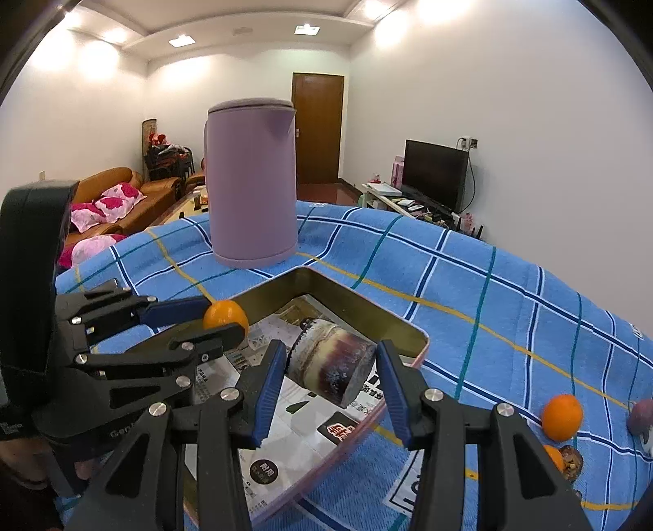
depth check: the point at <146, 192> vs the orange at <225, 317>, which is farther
The point at <146, 192>.
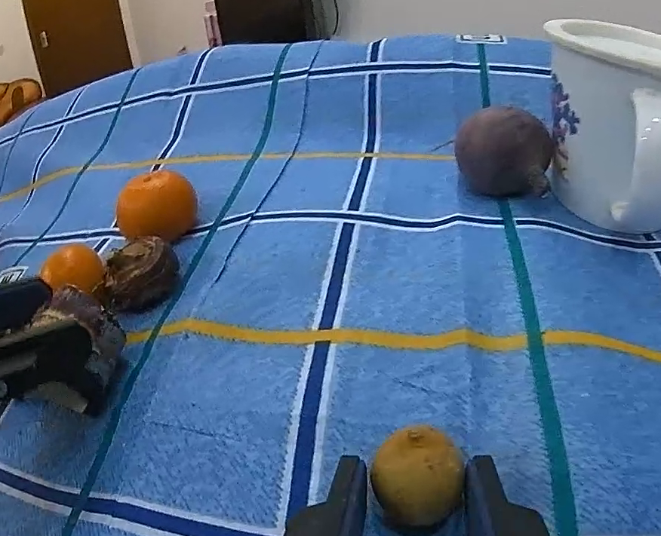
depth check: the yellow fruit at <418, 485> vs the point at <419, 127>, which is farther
The point at <419, 127>.
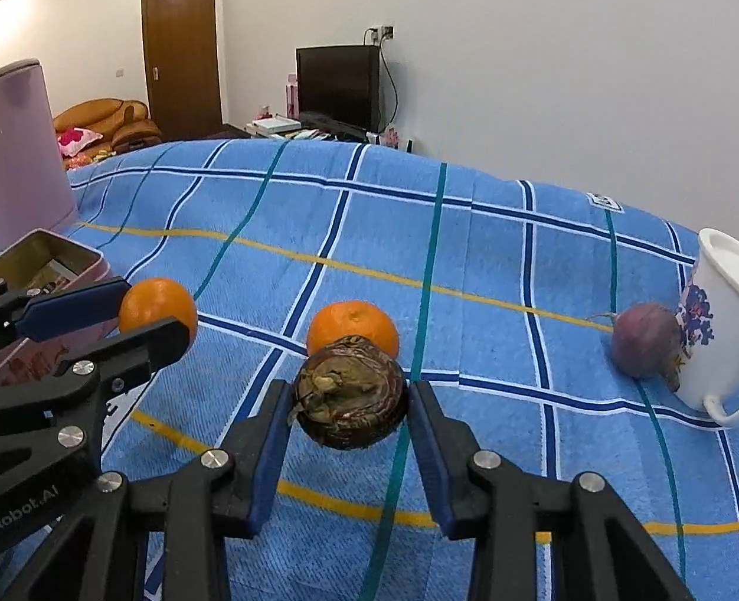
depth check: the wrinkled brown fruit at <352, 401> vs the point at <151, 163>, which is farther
The point at <151, 163>.
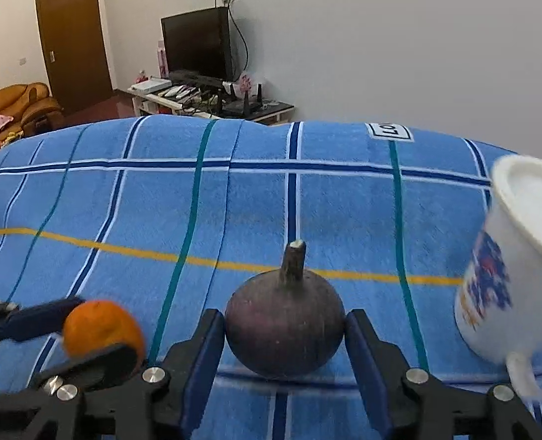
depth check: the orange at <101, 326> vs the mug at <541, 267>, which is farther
The orange.
